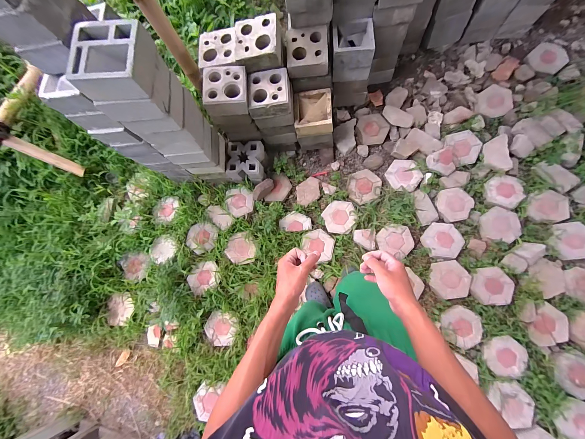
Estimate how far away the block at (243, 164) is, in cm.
147.2
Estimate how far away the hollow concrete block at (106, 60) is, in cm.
77.5
